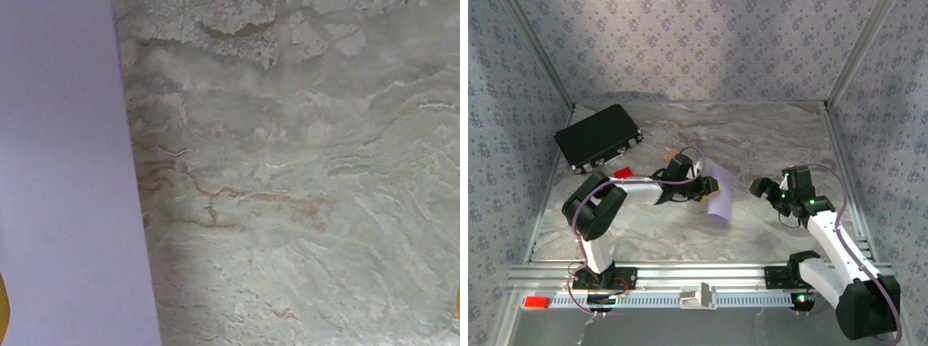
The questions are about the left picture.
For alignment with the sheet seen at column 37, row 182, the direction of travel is left.
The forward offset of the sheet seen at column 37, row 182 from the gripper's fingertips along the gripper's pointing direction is 88 mm.
